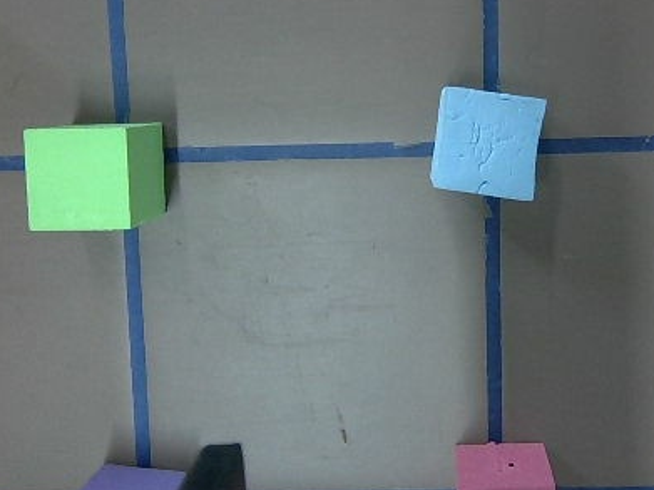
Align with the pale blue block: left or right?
Right

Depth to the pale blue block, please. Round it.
45 centimetres

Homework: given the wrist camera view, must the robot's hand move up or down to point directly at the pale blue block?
Up

